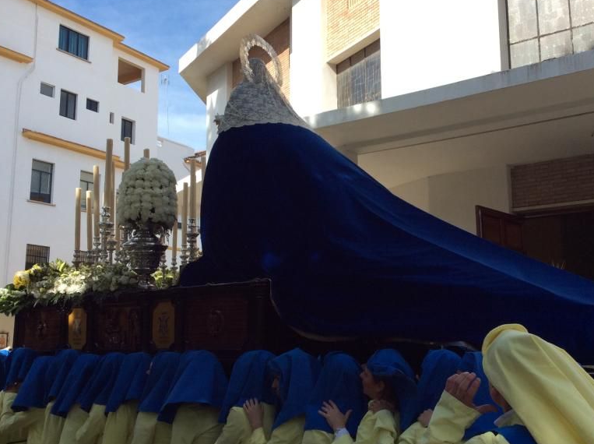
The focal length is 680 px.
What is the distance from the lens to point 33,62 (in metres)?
19.5

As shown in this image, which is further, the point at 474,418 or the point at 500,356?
the point at 474,418

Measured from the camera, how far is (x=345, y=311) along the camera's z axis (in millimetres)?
3658

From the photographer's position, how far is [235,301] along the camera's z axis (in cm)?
405

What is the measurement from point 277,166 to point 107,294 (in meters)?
1.73

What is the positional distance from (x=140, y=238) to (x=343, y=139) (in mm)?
3821

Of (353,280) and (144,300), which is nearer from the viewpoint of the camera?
(353,280)

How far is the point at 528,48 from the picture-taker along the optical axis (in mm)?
8880

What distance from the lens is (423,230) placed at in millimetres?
3897

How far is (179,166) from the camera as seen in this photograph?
25.8 m

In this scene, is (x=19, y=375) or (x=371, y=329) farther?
(x=19, y=375)

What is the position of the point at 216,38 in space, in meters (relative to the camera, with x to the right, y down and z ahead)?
(-1.67, -3.83, 14.38)

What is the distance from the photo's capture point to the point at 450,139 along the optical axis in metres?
8.18

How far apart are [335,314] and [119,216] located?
2250 mm

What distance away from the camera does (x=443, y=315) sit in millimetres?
3385

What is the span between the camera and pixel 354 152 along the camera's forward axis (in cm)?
872

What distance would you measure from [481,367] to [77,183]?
1893 centimetres

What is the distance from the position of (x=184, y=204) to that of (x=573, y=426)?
414 cm

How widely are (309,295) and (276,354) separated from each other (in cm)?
52

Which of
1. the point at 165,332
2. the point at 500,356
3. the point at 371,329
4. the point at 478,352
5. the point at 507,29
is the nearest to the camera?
the point at 500,356

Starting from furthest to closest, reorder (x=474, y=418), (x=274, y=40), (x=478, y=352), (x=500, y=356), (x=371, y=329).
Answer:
(x=274, y=40)
(x=371, y=329)
(x=478, y=352)
(x=474, y=418)
(x=500, y=356)

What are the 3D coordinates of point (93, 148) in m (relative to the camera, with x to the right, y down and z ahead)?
(-6.04, -2.18, 20.50)

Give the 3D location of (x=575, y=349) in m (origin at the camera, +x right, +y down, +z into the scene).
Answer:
(1.27, 0.58, 3.08)
